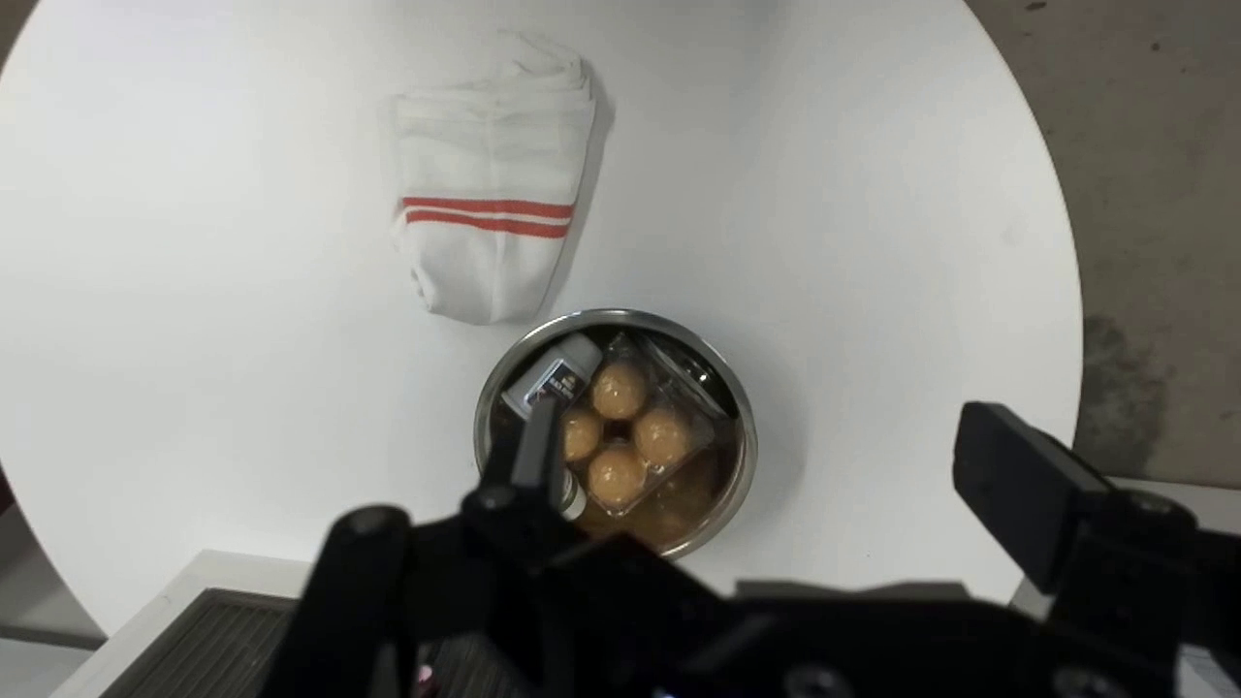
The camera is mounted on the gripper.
The real width of the striped white towel is roughly 14.1 cm.
From the lens, the bowl is about 52.9 cm away.
By my estimate, the striped white towel is 53.0 cm from the camera.
The estimated distance from the bowl at [691, 505] to the striped white towel at [493, 134] is 31.4 cm.
